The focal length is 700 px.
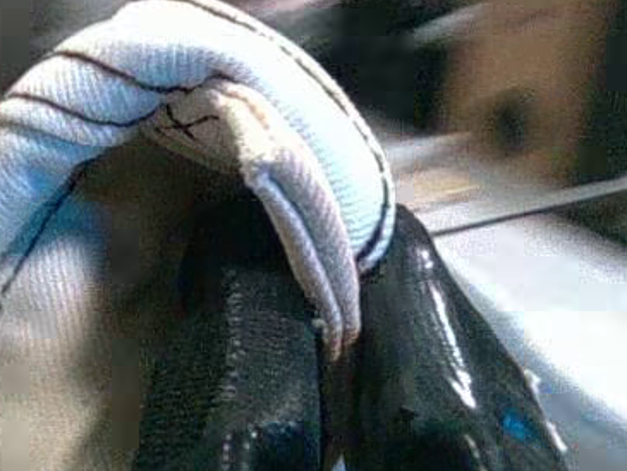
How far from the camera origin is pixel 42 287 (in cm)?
7.7

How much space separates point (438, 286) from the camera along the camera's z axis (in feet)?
0.227

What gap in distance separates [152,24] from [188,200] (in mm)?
24

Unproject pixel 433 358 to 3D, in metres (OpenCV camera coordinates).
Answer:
(0.010, 0.011, 0.064)

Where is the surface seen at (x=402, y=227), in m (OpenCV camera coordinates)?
(0.009, -0.001, 0.076)

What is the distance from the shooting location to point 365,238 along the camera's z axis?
7.2cm

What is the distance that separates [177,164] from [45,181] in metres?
0.016

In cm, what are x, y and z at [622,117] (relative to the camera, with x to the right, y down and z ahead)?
(43.9, -16.9, 101.6)

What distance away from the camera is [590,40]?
0.956 meters

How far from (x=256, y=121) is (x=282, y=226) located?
1.0 cm

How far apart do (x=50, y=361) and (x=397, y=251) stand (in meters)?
0.040

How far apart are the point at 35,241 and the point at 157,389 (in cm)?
2.4

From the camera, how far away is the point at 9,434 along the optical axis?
0.080 m

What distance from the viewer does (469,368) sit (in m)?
0.064

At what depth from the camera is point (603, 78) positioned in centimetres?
96.6

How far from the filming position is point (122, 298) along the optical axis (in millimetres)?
82

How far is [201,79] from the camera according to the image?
68 millimetres

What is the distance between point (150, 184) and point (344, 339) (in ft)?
0.100
